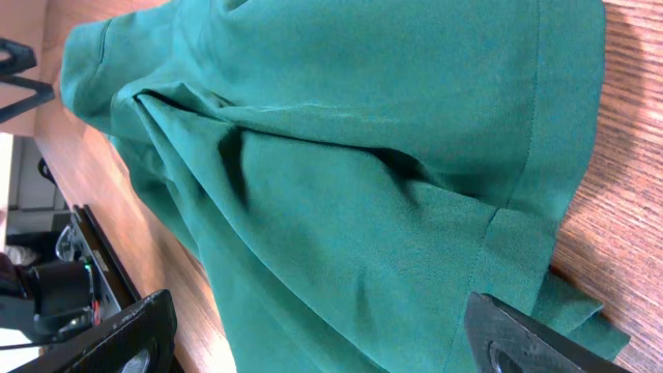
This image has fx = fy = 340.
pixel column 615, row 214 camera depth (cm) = 13.1
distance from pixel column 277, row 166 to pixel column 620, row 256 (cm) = 17.2
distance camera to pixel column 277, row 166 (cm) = 21.1
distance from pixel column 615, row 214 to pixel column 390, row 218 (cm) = 9.0
